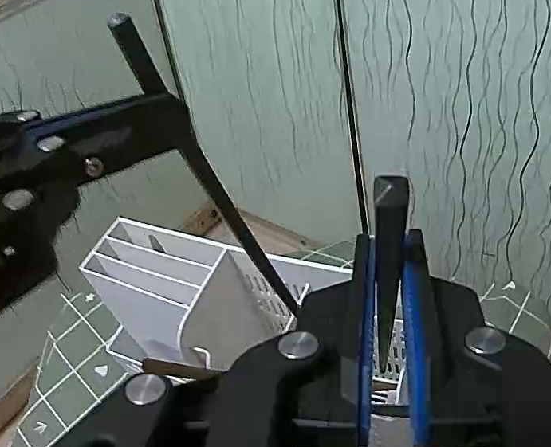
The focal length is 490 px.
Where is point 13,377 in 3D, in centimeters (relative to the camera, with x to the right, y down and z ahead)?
(-58.7, 35.7, 93.7)

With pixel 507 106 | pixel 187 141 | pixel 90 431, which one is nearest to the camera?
pixel 90 431

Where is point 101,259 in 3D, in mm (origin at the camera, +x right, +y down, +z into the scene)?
(-131, 30, 352)

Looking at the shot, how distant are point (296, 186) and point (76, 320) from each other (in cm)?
56.3

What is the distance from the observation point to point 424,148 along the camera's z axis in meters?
0.709

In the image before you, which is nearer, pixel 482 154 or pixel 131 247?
pixel 131 247

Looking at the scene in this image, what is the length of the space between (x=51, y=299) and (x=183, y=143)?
95.1 cm

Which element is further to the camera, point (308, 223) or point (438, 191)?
point (308, 223)

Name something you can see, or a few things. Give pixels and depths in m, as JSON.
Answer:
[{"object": "white utensil rack", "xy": [165, 284], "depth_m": 0.325}]

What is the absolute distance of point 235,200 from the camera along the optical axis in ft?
3.942

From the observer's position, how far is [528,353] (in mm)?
74

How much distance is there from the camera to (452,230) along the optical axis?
0.784 metres

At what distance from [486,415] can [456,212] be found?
72.9 centimetres

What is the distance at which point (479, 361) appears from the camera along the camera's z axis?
0.076 meters

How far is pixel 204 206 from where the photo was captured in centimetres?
126.7

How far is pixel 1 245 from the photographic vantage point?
0.090m

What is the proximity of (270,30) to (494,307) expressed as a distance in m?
0.549

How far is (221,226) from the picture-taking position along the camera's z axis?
131.0 cm
